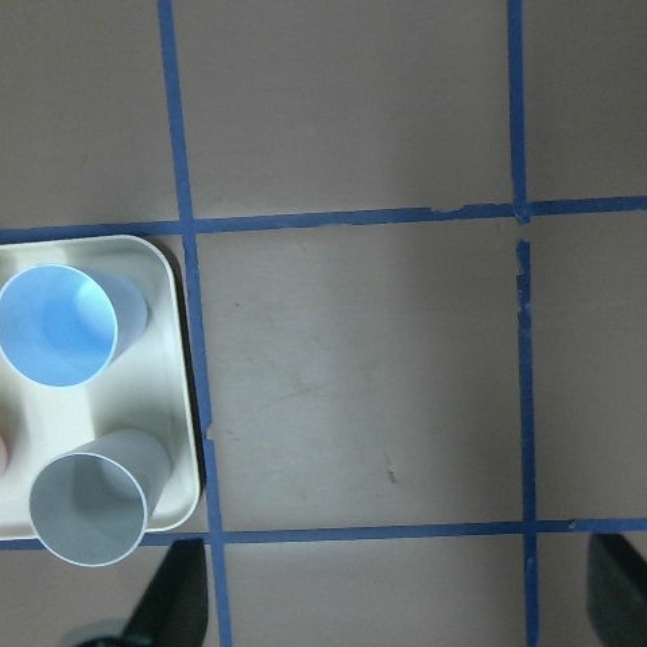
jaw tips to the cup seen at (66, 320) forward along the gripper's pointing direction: 295 mm
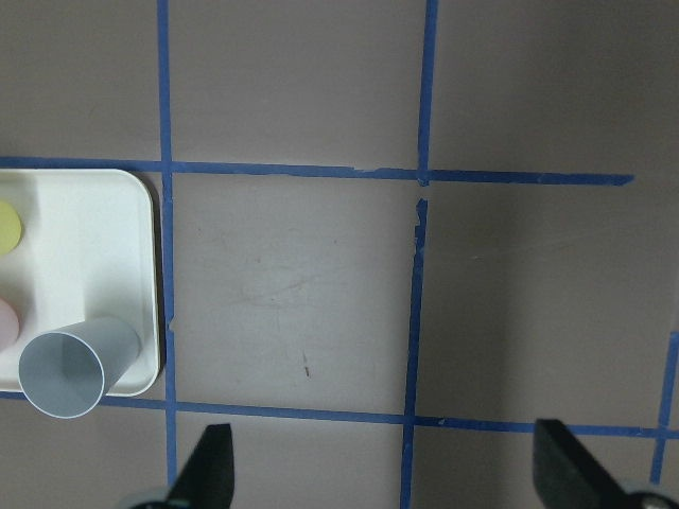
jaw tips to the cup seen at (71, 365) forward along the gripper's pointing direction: 297 mm
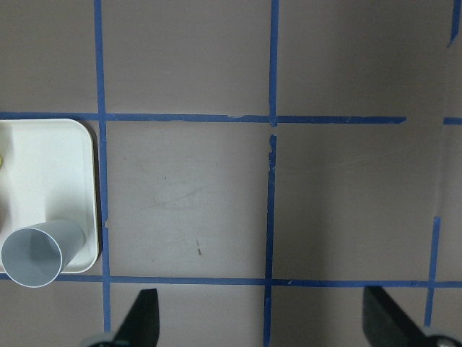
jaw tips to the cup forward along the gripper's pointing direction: 293 mm
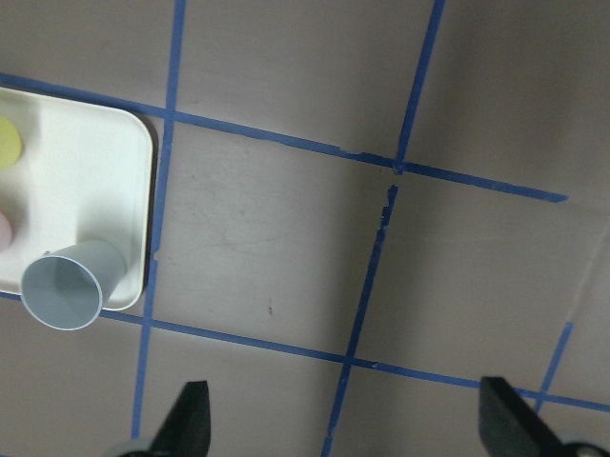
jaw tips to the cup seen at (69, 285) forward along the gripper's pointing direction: 306 mm
